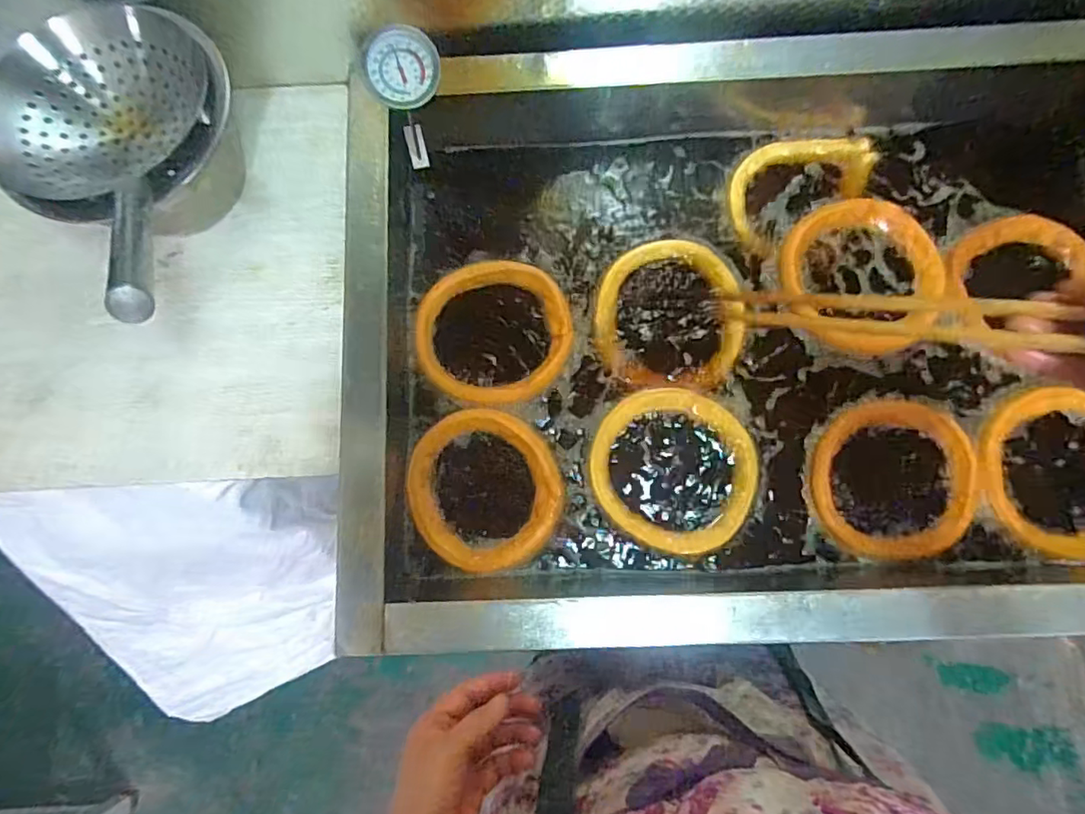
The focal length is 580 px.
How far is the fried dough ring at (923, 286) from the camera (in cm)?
60.1
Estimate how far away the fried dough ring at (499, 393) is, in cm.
60.5
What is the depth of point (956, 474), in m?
0.555
